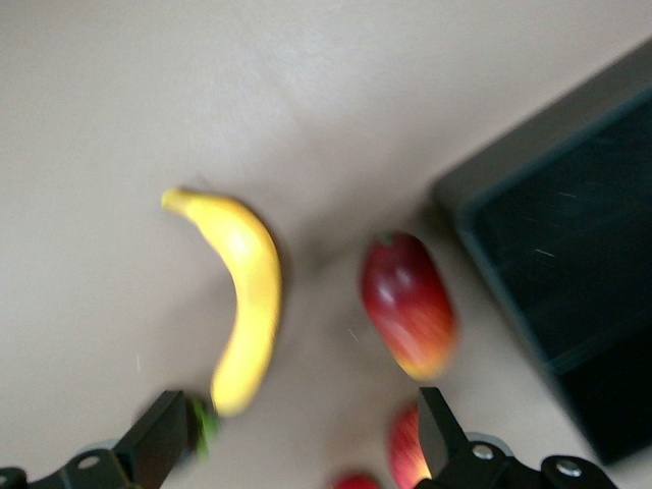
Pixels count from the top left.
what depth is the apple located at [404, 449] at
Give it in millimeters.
327 mm
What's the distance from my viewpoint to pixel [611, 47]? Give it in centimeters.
28.2 cm
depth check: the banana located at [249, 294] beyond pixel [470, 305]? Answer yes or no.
no
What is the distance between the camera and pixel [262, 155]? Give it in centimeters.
29.5 cm
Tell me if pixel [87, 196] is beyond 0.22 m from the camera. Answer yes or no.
yes
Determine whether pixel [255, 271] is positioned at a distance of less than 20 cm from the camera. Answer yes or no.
no
